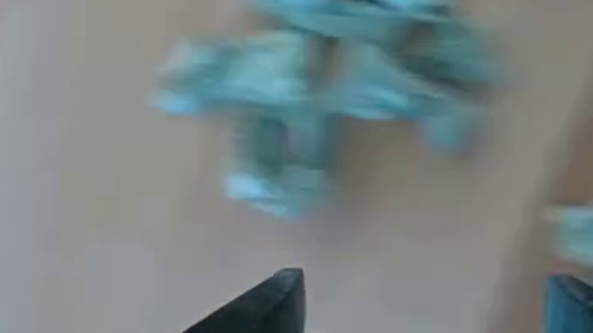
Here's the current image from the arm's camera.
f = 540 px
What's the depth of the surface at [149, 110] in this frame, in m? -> 0.220 meters
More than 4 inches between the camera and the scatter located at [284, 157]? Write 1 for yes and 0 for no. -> 1
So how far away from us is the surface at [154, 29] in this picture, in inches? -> 8.6 inches
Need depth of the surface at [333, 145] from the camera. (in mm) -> 213 millimeters
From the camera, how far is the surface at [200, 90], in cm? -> 21.4 centimeters
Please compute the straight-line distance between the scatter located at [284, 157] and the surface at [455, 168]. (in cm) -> 6.7 centimeters
